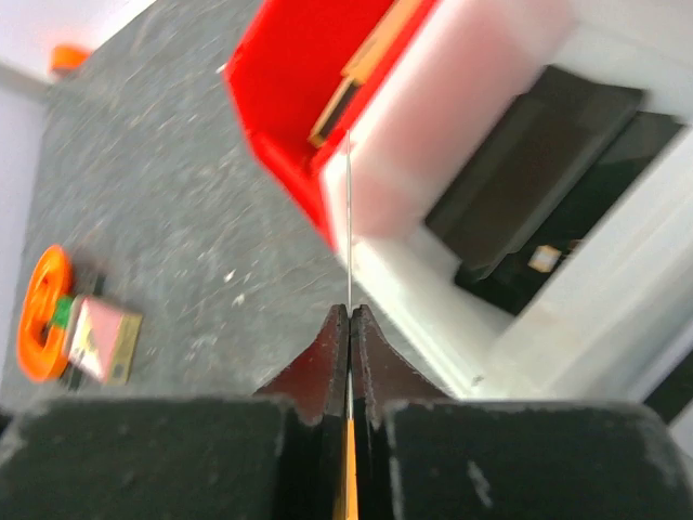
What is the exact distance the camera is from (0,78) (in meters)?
0.75

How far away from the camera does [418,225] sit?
263 mm

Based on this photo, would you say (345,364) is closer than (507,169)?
Yes

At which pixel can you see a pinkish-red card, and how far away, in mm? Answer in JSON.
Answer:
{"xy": [100, 339], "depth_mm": 450}

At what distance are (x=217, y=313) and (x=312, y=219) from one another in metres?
0.14

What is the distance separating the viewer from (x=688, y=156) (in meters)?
0.13

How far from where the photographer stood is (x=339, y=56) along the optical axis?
308 millimetres

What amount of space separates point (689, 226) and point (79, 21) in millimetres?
762

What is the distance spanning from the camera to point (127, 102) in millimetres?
554

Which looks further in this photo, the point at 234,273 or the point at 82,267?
the point at 82,267

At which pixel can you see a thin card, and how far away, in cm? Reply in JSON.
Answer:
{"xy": [349, 225], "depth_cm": 23.0}

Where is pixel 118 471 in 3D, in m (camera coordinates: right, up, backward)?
(-0.015, -0.014, -0.031)

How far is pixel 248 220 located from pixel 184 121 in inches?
6.33

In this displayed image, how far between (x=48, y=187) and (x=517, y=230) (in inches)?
26.96

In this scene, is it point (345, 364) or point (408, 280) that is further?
point (408, 280)

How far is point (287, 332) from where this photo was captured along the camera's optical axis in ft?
1.06

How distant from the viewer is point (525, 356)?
14.4 centimetres

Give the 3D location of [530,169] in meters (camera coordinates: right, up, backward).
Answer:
(0.090, 0.044, -0.226)

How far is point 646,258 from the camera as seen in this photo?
127 mm
